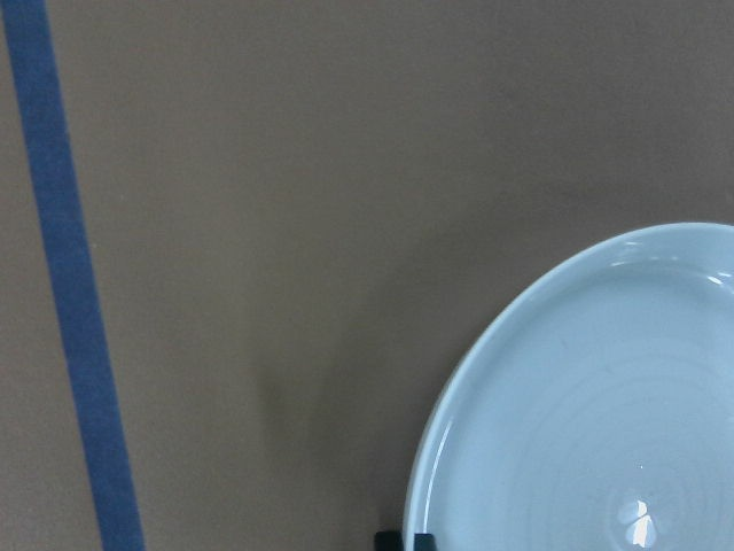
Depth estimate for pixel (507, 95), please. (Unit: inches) 6.5 inches
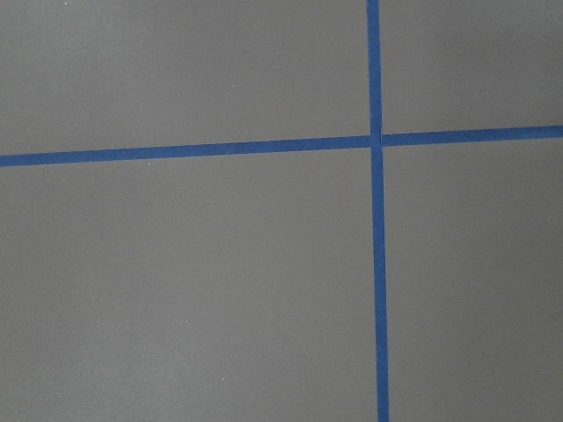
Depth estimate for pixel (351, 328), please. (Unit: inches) 14.3 inches
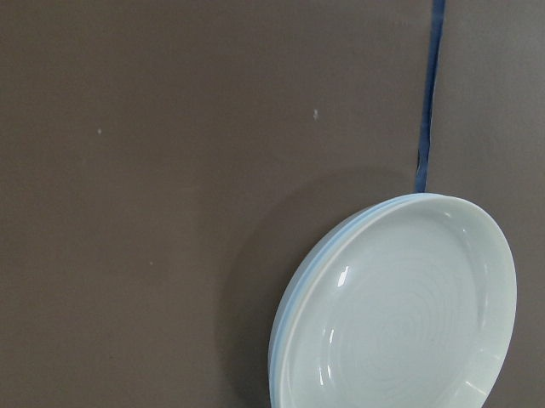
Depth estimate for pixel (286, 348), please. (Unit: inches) 8.1 inches
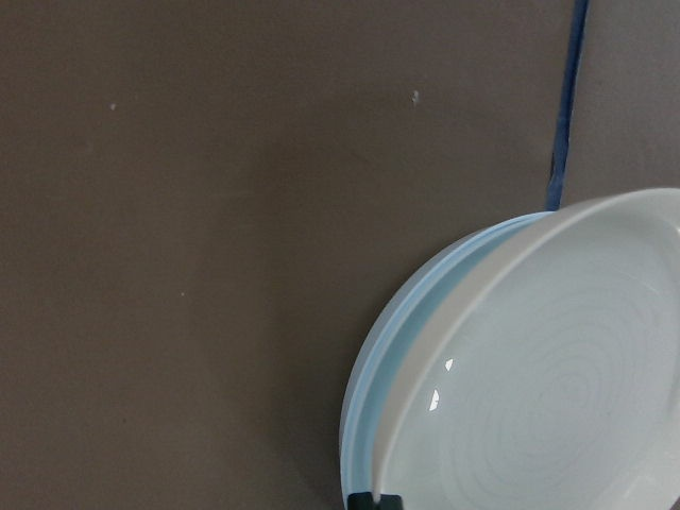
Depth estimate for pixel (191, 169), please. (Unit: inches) 6.5 inches
